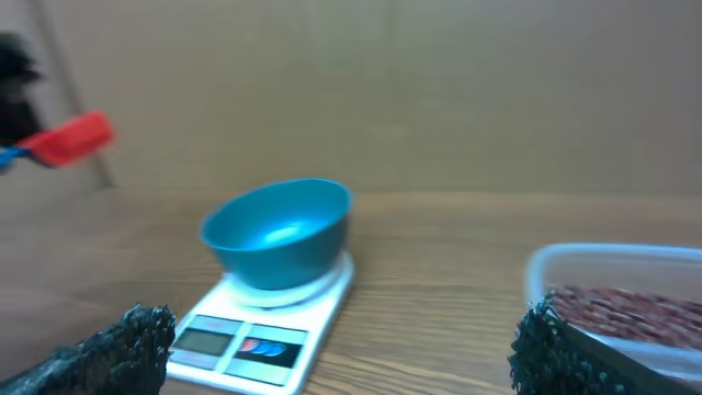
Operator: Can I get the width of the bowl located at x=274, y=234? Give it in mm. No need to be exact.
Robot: approximately 138 millimeters
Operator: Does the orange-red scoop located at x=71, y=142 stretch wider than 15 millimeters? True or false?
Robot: true
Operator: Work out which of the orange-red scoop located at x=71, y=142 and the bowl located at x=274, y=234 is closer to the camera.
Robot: the orange-red scoop
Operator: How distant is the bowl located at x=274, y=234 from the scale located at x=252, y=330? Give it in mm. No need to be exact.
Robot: approximately 146 millimeters
